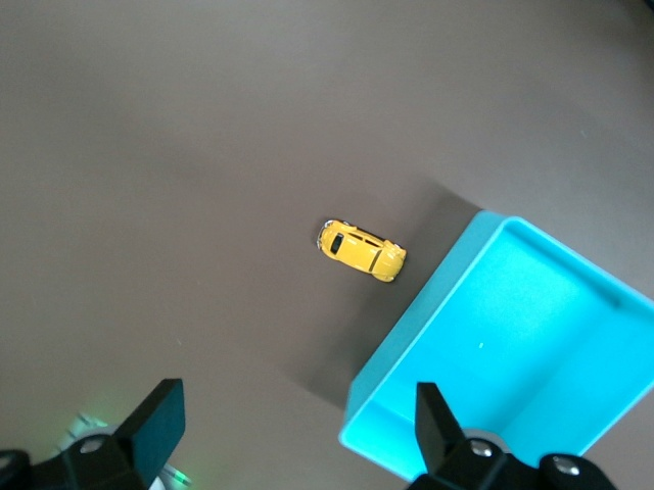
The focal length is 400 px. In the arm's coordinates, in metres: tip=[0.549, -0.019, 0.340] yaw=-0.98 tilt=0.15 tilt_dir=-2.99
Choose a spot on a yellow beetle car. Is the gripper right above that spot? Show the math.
Yellow beetle car: at (345, 244)
Going straight down, the gripper lands at: (334, 231)
Offset right in the picture ~ 0.014 m
Offset up in the picture ~ -0.014 m
Picture right, in the arm's axes = (cos(yaw), sin(yaw)) = (cos(-0.98), sin(-0.98)) = (0.557, -0.830)
Picture up, in the arm's axes = (-sin(yaw), cos(yaw)) = (0.830, 0.557)
Move = offset right * picture right + offset up * picture up = 0.014 * (0.557, -0.830) + (-0.014) * (0.830, 0.557) = (-0.004, -0.019) m
New position = tip + move = (0.549, -0.019) + (-0.004, -0.019) = (0.545, -0.038) m
Distance to move = sqrt((-0.004)**2 + (-0.019)**2) = 0.019 m
Lined up (within 0.02 m)? 0.019 < 0.02, so yes
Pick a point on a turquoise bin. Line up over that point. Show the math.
Turquoise bin: at (532, 341)
Going straight down, the gripper lands at: (334, 231)
Offset right in the picture ~ 0.258 m
Offset up in the picture ~ -0.150 m
Picture right, in the arm's axes = (cos(yaw), sin(yaw)) = (cos(-0.98), sin(-0.98)) = (0.557, -0.830)
Picture up, in the arm's axes = (-sin(yaw), cos(yaw)) = (0.830, 0.557)
Move = offset right * picture right + offset up * picture up = 0.258 * (0.557, -0.830) + (-0.150) * (0.830, 0.557) = (0.019, -0.298) m
New position = tip + move = (0.549, -0.019) + (0.019, -0.298) = (0.568, -0.317) m
Distance to move = sqrt(0.019**2 + (-0.298)**2) = 0.299 m
Lined up to begin with (within 0.02 m)? 0.299 >= 0.02, so no
